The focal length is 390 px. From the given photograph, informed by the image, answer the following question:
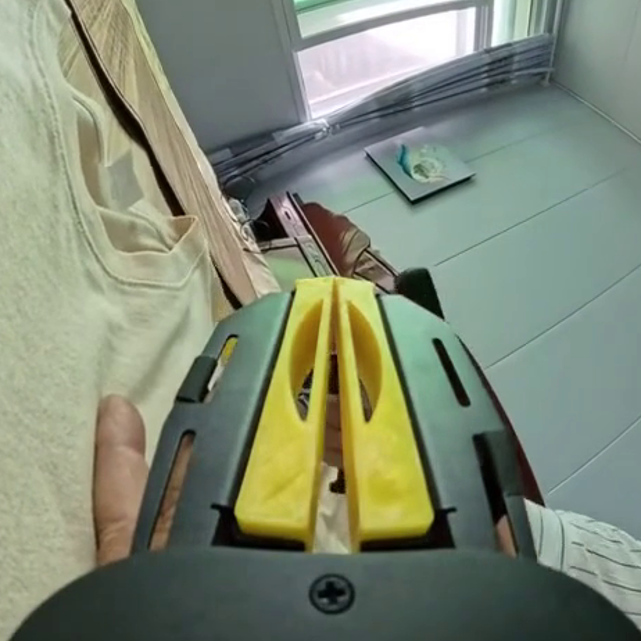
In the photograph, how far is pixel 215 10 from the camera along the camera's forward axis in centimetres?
166.7

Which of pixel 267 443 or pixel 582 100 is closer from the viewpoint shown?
pixel 267 443

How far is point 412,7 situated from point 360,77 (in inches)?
25.54

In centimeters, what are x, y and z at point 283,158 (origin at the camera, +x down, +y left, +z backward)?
(-115.7, 26.9, -265.6)

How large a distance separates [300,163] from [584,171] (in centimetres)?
214.1

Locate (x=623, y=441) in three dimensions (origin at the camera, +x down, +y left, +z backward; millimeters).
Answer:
(626, -1480, -1534)

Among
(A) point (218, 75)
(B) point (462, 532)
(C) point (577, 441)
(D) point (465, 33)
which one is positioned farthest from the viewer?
(D) point (465, 33)

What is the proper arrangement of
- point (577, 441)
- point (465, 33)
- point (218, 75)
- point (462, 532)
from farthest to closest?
point (465, 33), point (218, 75), point (577, 441), point (462, 532)

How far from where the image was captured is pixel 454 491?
6.7cm

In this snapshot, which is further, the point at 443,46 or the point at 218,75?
the point at 443,46

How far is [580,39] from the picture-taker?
7.817 ft

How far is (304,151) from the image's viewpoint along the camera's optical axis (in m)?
2.682

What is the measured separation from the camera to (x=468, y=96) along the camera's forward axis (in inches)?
107.26

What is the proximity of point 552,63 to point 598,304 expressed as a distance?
8.418 ft

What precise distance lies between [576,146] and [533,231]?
3.518 ft

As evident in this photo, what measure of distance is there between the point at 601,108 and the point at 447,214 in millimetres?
2102

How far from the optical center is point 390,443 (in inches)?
3.00

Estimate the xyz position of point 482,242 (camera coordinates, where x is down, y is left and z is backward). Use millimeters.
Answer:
(-469, -986, -2230)

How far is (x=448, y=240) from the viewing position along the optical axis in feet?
7.490

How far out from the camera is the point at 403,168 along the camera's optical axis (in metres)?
2.609

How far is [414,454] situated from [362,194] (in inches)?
105.31

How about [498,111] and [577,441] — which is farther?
[498,111]

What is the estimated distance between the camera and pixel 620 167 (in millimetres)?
2307
